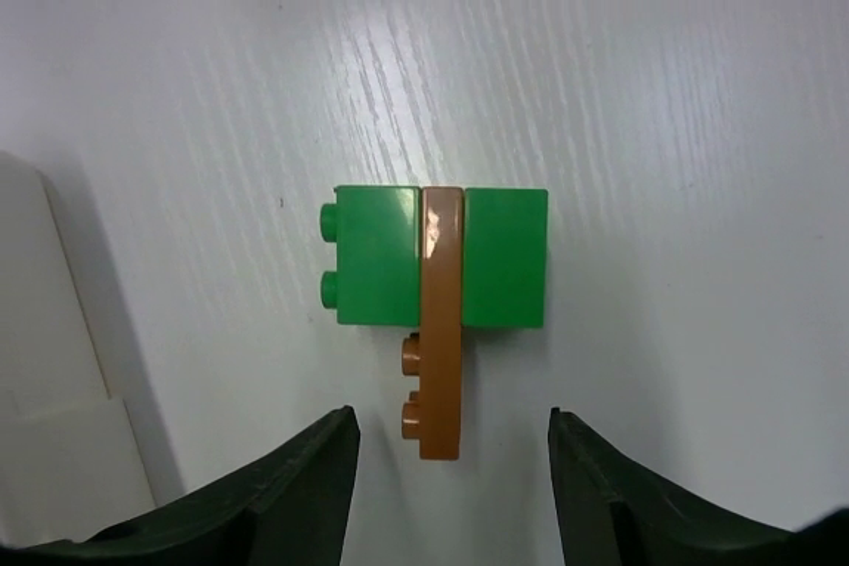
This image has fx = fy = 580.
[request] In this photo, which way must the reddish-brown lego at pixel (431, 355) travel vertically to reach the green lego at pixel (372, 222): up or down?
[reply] up
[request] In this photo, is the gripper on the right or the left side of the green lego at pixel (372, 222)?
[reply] right
